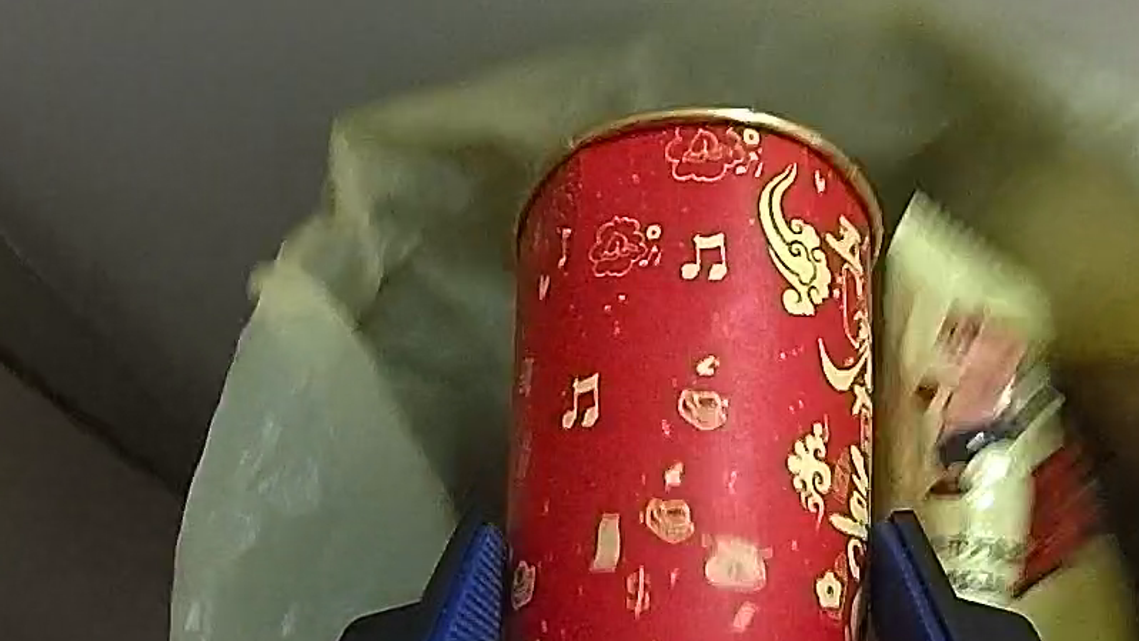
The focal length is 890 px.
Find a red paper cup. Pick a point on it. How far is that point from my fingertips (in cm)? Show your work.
Where the fingertips would meet: pixel (695, 561), depth ≈ 12.9 cm
Red paper cup: pixel (697, 256), depth ≈ 11.7 cm
Forward = object depth - fingertip depth = 11.7 - 12.9 = -1.2 cm
Right of the fingertips ≈ 0.0 cm
Down from the fingertips ≈ -4.5 cm
Total distance = √(forward² + right² + down²) = √((-1.2)² + 0.0² + (-4.5)²) = 4.7 cm
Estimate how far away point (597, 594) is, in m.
0.101
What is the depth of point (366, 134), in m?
0.177
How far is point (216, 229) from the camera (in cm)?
29.0
